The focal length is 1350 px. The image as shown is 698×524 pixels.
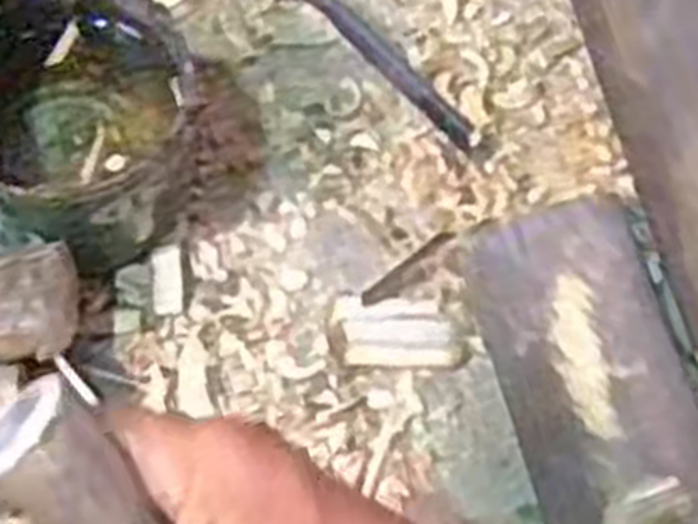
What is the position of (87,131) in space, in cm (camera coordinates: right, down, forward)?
(-11.0, -5.5, 55.9)

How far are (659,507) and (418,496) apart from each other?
107 millimetres

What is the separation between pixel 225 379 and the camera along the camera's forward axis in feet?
1.993

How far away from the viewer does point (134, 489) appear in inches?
14.28

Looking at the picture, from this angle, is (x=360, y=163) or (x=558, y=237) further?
(x=360, y=163)

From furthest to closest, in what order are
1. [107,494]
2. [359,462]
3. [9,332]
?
[359,462], [9,332], [107,494]

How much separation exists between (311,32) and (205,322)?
15.2 cm

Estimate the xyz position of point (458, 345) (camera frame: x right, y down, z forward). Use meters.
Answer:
(0.049, 0.038, 0.615)

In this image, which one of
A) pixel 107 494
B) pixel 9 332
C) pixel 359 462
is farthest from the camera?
pixel 359 462

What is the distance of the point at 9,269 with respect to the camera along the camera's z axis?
54.4 centimetres

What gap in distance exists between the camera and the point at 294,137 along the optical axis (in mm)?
640

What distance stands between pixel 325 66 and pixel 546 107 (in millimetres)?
108

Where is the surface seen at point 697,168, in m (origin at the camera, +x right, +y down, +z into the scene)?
(0.147, -0.040, 0.578)

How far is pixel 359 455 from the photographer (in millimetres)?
604

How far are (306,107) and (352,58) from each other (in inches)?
1.30

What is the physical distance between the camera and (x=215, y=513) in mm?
354

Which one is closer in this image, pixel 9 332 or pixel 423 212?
pixel 9 332

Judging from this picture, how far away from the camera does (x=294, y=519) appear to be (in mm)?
350

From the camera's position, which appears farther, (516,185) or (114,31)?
(516,185)

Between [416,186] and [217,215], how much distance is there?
0.311 ft

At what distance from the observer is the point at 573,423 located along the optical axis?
0.560 meters

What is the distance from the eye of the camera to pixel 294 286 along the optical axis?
0.623 m

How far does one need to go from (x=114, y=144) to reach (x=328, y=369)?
0.142 meters
